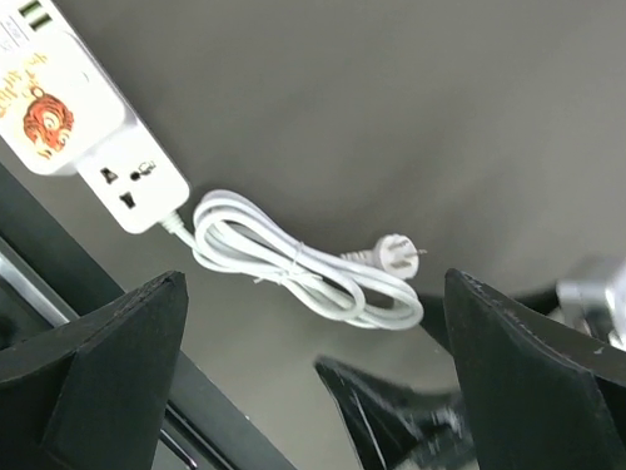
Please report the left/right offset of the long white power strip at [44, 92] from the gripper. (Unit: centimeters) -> Left: 13.3 centimeters
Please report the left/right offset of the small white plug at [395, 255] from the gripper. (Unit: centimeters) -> Right: 5.9 centimeters
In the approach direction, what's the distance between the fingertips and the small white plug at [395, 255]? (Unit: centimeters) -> 12.8 centimeters
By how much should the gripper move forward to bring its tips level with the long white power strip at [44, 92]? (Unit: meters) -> 0.119 meters
